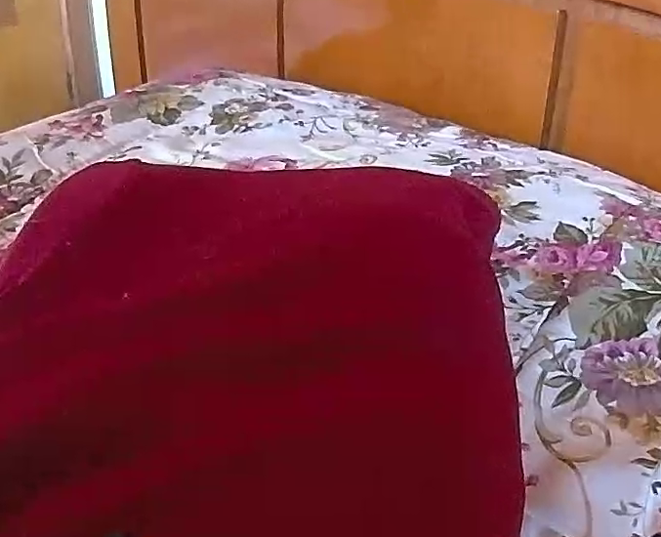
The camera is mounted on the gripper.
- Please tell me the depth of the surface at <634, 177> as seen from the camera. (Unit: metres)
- 0.500m
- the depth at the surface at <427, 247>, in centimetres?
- 21.8cm
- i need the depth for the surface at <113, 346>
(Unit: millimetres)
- 161mm
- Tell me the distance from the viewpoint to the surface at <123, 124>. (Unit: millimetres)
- 511mm
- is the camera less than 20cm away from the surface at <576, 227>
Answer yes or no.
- no
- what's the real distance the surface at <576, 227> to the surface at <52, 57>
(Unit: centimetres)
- 223.7cm
